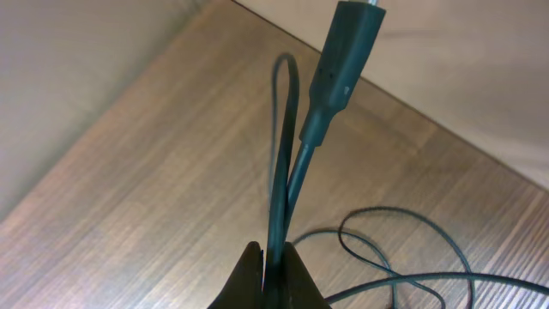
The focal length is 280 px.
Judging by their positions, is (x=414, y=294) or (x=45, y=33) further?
(x=45, y=33)

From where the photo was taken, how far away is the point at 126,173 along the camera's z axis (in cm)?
39.3

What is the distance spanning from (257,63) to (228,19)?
0.10m

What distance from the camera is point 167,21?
425 mm

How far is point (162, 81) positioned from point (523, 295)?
0.51 meters

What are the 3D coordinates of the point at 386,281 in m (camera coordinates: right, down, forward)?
(0.124, 0.138, 0.299)

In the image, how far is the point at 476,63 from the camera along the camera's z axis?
22.0 centimetres

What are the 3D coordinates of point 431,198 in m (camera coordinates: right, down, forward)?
(0.181, 0.051, 0.313)

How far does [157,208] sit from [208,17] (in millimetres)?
304

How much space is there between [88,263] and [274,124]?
31.0 cm

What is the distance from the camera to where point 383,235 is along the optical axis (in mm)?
312

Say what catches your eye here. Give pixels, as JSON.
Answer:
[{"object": "dark cable", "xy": [283, 172]}]

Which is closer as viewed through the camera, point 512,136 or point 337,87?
point 337,87

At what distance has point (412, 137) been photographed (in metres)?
0.34

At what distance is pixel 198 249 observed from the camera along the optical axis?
346 mm

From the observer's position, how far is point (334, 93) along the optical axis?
82 mm

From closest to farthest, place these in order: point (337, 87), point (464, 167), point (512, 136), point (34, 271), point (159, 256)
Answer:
point (337, 87) → point (512, 136) → point (464, 167) → point (159, 256) → point (34, 271)

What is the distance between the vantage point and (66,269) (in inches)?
14.59
